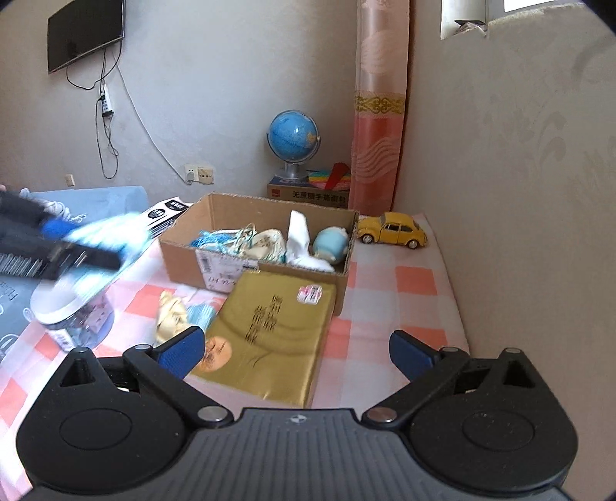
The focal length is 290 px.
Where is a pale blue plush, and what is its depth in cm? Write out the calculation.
Position in the image: (331, 243)
Edge pixels: (316, 236), (347, 251)
Span in pixels = √((347 − 316)² + (251 − 236)²) = 34 px
Real span ≈ 4.3 cm
Depth = focal length × real span / span in pixels = 290 × 4.3 / 34 = 36.7 cm
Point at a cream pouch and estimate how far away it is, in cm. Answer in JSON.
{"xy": [171, 316], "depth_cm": 24.8}
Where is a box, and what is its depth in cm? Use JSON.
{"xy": [216, 210], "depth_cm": 43.3}
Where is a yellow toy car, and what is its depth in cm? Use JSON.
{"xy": [393, 229], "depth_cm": 42.7}
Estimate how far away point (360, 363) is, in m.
0.268
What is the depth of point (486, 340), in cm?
24.9
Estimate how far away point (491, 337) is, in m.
0.240
